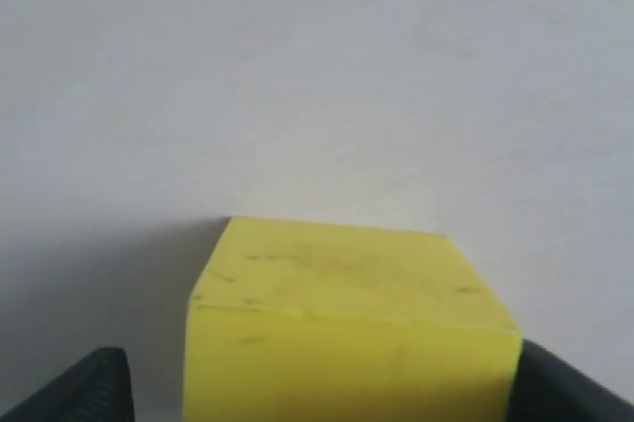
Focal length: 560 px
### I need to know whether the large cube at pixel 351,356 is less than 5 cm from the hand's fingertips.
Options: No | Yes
Yes

